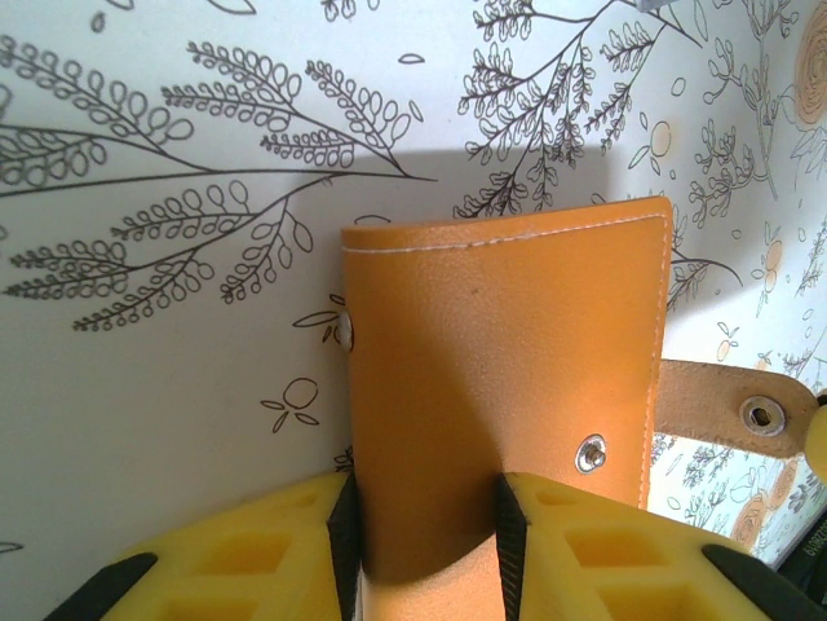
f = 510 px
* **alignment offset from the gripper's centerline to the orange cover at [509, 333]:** right 1.4 centimetres / up 3.1 centimetres
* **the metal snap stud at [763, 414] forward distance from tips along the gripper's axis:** 2.4 centimetres
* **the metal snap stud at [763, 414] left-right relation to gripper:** right
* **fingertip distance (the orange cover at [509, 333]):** 3.5 centimetres
